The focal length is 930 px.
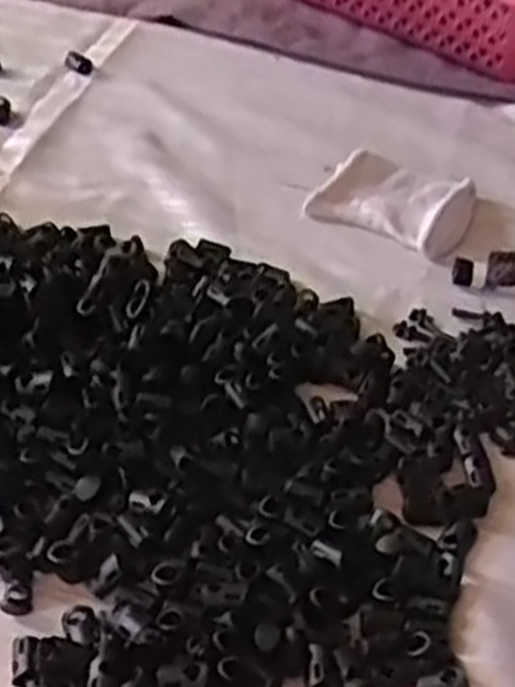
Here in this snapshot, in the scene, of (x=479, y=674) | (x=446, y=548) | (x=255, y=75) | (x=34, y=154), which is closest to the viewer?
(x=479, y=674)

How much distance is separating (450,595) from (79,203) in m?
0.34

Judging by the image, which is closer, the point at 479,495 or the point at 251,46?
the point at 479,495

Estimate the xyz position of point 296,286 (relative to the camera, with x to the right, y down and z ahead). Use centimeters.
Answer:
(2.3, -3.2, 53.4)

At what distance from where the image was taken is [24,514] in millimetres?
402

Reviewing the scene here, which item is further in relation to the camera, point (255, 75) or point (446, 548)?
point (255, 75)

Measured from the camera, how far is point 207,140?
0.64m

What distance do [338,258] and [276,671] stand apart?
0.27 metres

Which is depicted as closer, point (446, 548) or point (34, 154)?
point (446, 548)

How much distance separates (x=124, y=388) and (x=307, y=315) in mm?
113

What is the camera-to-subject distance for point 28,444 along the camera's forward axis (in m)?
0.45

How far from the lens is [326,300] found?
1.732 ft

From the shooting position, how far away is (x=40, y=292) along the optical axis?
485mm

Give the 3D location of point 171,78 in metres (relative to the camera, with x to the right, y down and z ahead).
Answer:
(-0.060, -0.186, 0.692)

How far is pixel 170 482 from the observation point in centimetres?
43.0

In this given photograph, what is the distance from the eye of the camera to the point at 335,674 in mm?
365

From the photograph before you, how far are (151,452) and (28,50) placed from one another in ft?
1.28

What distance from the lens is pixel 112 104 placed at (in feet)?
2.19

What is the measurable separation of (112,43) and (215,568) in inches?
18.30

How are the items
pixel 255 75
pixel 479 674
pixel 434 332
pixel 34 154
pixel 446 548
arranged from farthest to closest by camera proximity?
pixel 255 75, pixel 34 154, pixel 434 332, pixel 446 548, pixel 479 674

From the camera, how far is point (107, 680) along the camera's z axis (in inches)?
13.53

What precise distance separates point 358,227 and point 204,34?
0.801 feet

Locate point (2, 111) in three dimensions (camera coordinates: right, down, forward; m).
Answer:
(-0.169, -0.152, 0.650)
